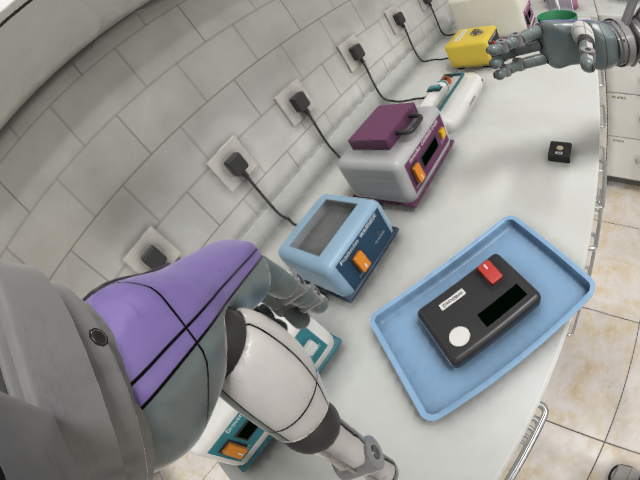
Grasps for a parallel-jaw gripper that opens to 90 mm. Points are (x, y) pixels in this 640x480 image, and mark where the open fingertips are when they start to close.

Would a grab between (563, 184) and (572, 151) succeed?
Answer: No

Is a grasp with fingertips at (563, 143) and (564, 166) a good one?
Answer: Yes

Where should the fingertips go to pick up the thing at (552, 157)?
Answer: [[544, 152], [577, 156]]

